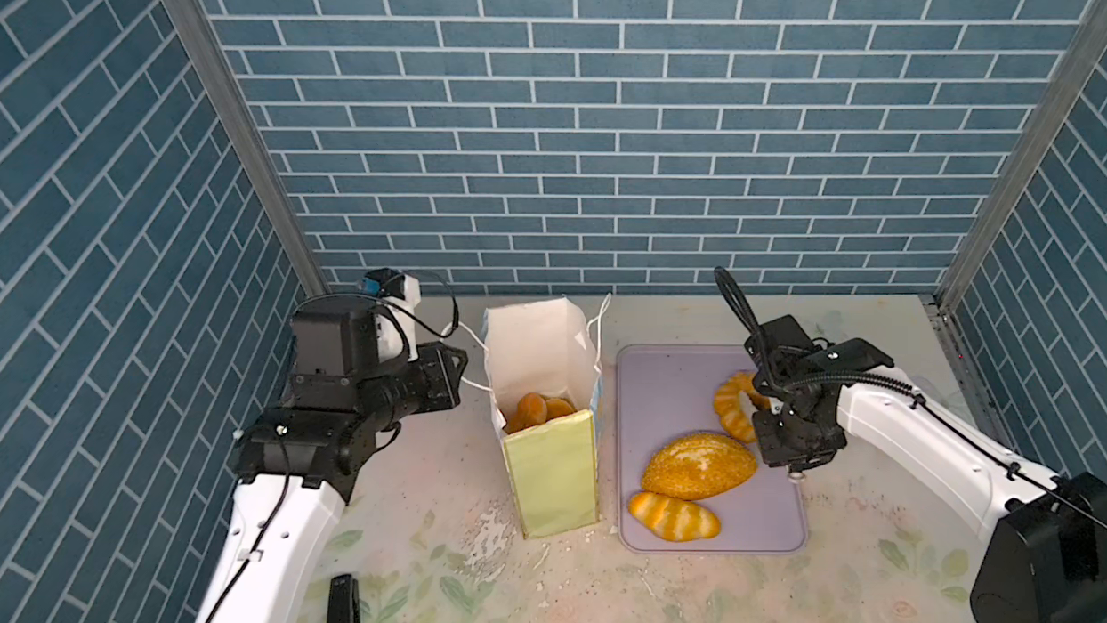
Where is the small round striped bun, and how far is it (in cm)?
(538, 408), 98.1 cm
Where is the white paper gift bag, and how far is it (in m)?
(549, 346), 0.940 m
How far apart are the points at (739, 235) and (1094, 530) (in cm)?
79.1
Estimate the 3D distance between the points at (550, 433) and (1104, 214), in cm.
80.3
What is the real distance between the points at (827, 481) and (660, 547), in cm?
27.9
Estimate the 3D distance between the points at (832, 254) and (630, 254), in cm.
37.4
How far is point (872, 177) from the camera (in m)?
1.086
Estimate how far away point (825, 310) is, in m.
1.254
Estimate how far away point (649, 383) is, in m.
1.106
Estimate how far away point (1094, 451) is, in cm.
90.7
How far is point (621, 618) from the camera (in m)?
0.868
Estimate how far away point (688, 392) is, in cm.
109.0
